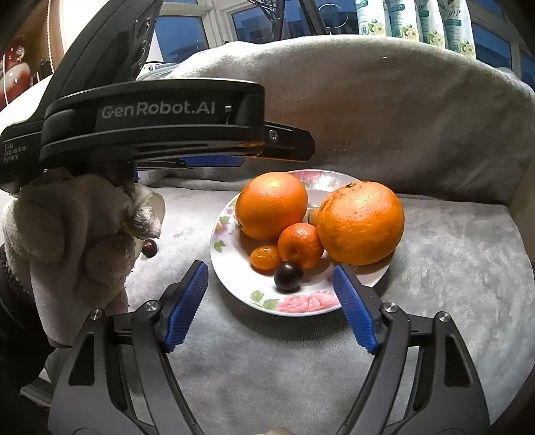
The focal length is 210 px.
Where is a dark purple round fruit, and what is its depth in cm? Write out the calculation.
Position in the image: (288, 275)
Opposite edges: (274, 273), (301, 282)
Size in pixels = √((301 − 274)² + (282 − 273)²) = 28 px
Actual size ≈ 2.2 cm
Depth = focal length × actual size / size in pixels = 210 × 2.2 / 28 = 16.5 cm
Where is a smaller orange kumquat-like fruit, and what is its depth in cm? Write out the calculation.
Position in the image: (265, 257)
Opposite edges: (251, 264), (278, 255)
Size in pixels = √((278 − 251)² + (264 − 255)²) = 28 px
Actual size ≈ 2.6 cm
Depth = focal length × actual size / size in pixels = 210 × 2.6 / 28 = 19.5 cm
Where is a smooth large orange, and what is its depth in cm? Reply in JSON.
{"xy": [272, 204], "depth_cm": 17.9}
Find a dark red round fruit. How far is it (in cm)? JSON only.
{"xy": [149, 248], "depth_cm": 23.3}
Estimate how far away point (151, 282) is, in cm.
20.4
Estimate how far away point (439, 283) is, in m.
0.13
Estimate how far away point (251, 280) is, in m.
0.17
